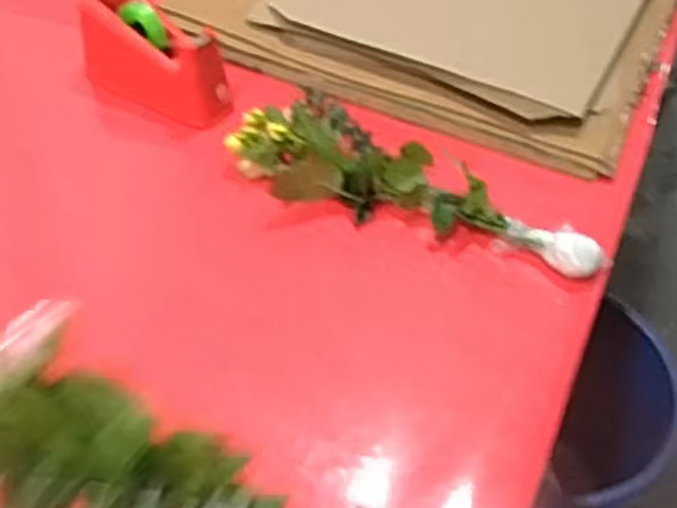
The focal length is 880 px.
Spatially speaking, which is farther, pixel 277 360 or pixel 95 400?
pixel 277 360

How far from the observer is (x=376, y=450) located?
74.2 centimetres

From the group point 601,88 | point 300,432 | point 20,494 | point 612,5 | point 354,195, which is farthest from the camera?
point 612,5

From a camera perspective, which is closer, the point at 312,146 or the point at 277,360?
the point at 277,360

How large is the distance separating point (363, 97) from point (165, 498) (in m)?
0.71

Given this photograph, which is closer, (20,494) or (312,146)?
(20,494)

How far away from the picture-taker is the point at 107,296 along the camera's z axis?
0.84 metres

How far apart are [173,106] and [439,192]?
0.34 m

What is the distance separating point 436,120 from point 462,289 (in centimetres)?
26.7

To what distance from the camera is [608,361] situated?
144.9cm

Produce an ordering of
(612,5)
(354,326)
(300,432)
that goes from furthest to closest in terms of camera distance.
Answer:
(612,5)
(354,326)
(300,432)

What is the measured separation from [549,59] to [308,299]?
490mm

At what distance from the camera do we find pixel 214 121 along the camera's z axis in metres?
1.06

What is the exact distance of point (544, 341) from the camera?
0.86 m

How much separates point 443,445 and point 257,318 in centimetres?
22.2

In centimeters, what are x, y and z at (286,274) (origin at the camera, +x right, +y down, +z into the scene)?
(-5.3, 2.1, 90.0)

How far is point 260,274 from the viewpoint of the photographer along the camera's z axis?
35.29 inches

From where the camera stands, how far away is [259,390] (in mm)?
784

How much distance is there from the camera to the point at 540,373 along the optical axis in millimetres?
826

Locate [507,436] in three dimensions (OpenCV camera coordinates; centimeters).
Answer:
(15.0, 16.2, 77.1)

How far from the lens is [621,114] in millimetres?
1070

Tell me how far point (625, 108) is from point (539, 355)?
40.6 cm

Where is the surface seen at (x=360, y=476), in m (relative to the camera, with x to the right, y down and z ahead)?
(0.018, 0.184, 0.724)
